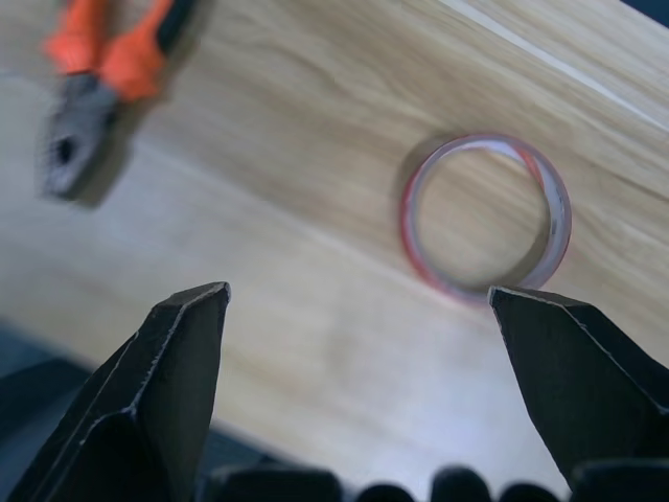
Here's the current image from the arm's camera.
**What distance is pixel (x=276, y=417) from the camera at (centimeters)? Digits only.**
18.8

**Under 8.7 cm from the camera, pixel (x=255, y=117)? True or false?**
False.

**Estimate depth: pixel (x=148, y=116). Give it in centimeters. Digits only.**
19.0

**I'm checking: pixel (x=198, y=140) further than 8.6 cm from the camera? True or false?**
True.

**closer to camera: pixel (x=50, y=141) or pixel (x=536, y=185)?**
pixel (x=50, y=141)

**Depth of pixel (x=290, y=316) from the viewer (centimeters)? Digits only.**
19.3

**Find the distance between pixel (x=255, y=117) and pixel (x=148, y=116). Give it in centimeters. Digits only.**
4.9

